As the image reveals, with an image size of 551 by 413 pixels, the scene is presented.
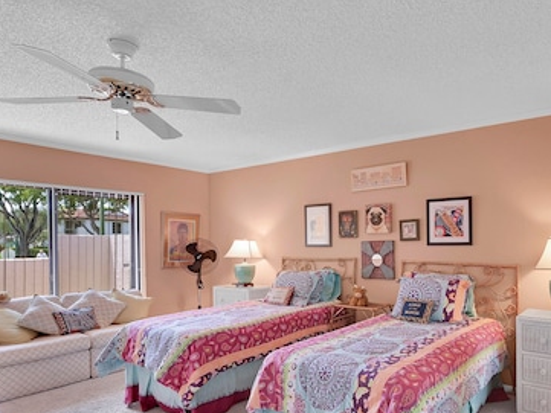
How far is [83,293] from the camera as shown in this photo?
523cm

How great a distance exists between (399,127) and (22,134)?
4052 mm

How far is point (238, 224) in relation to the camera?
20.4 feet

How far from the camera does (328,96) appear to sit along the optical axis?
332cm

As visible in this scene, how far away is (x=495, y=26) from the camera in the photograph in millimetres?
2099

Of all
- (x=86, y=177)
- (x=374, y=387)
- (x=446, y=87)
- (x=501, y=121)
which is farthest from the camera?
(x=86, y=177)

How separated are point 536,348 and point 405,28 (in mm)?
2516

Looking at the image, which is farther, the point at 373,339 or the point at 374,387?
the point at 373,339

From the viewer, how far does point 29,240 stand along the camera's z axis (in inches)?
209

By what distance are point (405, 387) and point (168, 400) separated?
2.22 meters

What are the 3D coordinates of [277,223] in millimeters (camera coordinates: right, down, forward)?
(70, 253, 5626)

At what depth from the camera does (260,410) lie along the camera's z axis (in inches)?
97.7

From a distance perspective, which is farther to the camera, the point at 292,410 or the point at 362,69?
the point at 362,69

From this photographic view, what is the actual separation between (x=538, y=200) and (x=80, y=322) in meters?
4.91

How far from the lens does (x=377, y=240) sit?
4407mm

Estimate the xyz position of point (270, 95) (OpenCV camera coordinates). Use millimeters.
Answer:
(4, -885, 3366)

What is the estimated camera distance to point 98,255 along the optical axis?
5.75 meters

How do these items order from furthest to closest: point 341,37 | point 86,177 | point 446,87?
point 86,177
point 446,87
point 341,37

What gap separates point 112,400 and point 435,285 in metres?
3.16

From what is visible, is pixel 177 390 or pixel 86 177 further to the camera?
pixel 86 177

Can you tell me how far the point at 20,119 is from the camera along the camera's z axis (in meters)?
4.40

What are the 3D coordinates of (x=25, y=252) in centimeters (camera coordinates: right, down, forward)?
(-282, 58, 527)

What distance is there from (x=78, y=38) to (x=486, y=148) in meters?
3.28
